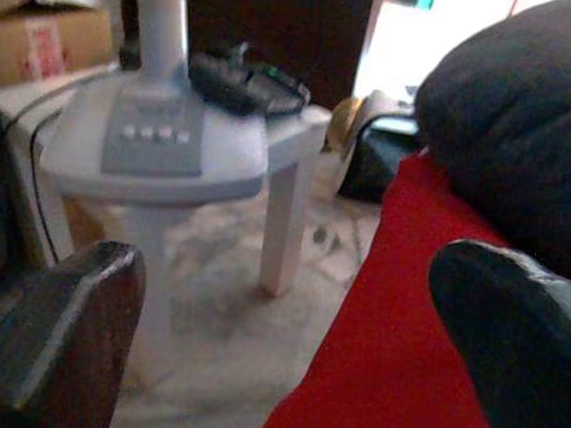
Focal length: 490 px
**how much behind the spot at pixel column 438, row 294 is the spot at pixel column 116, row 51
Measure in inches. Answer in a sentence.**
That's about 28.1 inches.

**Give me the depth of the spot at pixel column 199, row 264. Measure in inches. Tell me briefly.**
36.5 inches from the camera.

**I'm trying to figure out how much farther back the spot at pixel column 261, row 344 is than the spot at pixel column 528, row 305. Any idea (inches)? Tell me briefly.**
Looks like 28.8 inches.

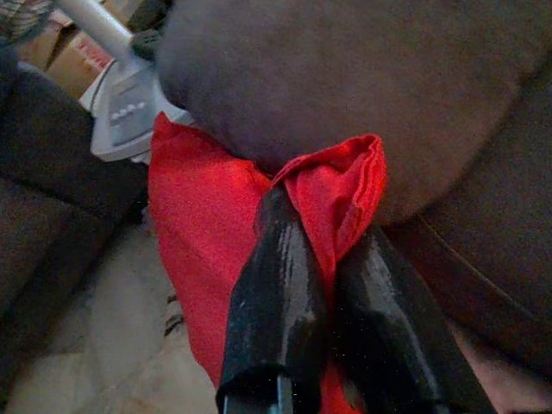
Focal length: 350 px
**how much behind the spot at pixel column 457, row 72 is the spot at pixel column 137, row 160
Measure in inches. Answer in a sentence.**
That's about 14.5 inches.

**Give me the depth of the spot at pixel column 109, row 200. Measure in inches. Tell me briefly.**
34.8 inches from the camera.

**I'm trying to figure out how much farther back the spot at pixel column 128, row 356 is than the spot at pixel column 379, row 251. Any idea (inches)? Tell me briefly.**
Looks like 32.3 inches.

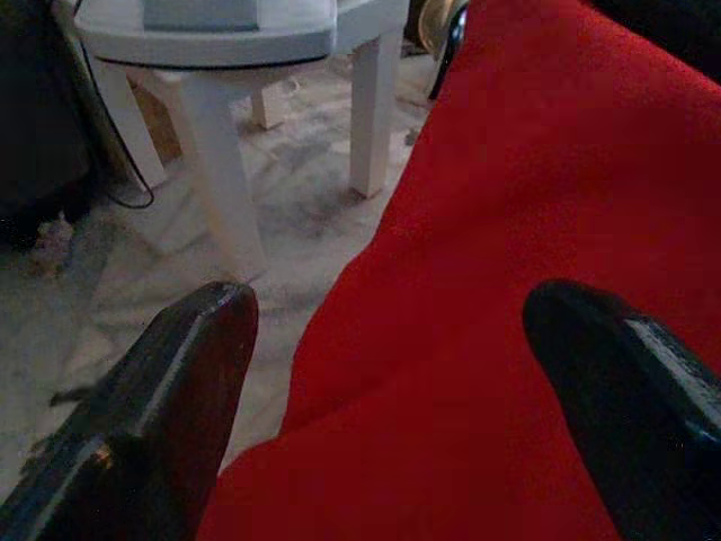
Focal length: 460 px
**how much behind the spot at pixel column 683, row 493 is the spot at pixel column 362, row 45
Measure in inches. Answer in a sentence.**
That's about 22.1 inches.

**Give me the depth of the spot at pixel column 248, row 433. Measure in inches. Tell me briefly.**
22.6 inches from the camera.

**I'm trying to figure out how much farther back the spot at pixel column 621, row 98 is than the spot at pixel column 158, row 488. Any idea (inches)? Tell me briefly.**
Looks like 4.6 inches.

